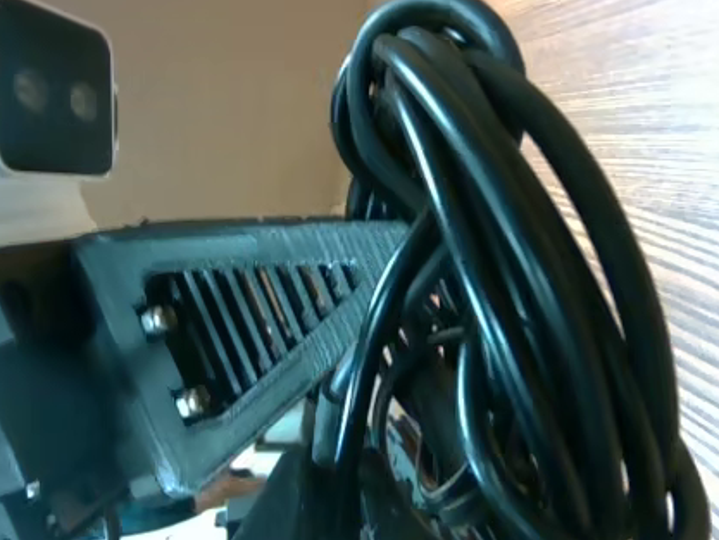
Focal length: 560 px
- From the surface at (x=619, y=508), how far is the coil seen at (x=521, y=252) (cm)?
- 3.9 centimetres
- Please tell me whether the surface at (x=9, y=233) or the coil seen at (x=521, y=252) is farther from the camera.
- the surface at (x=9, y=233)
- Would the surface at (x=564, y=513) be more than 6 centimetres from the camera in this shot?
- yes
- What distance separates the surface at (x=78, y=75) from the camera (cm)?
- 14.4 centimetres
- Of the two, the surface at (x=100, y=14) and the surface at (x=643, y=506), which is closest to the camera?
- the surface at (x=643, y=506)
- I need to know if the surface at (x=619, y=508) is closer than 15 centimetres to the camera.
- yes
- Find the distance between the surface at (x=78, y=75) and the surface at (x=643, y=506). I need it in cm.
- 15.7 centimetres
